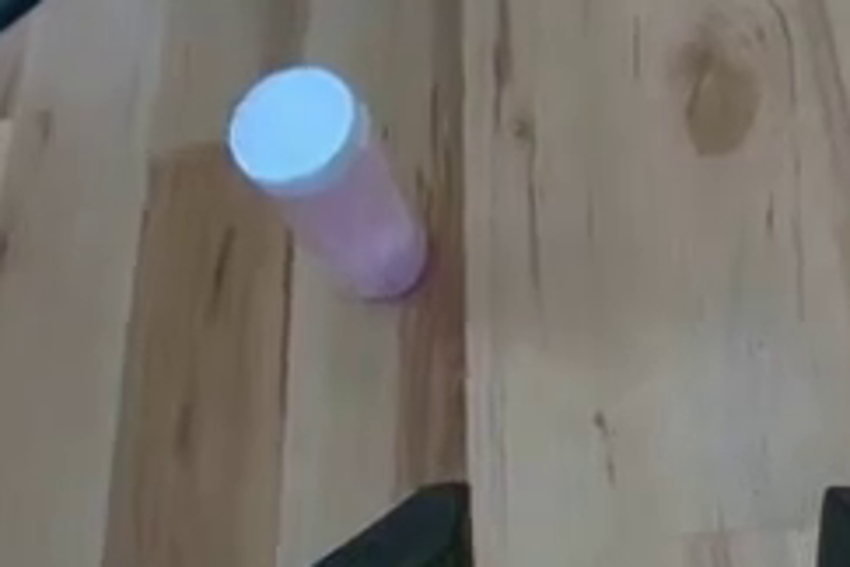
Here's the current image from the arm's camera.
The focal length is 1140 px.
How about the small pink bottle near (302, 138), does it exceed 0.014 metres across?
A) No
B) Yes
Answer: B)
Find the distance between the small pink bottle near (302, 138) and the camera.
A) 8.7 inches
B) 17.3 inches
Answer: A)
